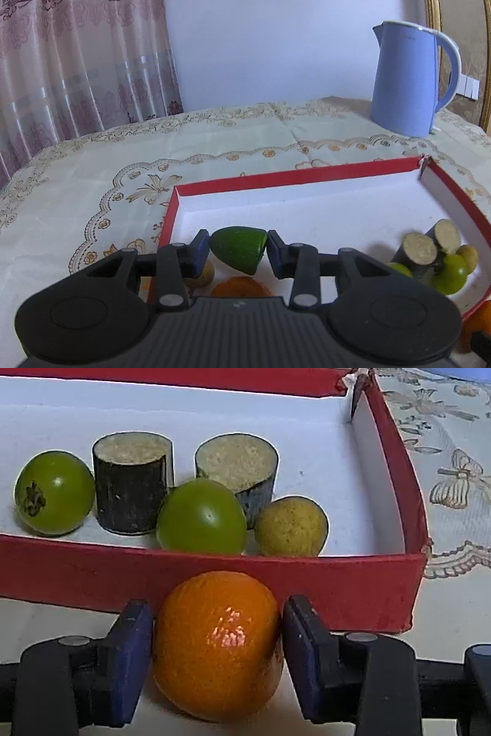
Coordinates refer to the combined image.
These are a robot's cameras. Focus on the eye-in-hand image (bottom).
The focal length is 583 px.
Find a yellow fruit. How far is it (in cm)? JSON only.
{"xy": [290, 525], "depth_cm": 21.8}
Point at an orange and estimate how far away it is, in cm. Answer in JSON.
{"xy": [217, 646], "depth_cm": 14.9}
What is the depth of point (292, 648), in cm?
12.2
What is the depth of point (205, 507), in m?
0.213
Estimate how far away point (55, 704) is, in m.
0.072
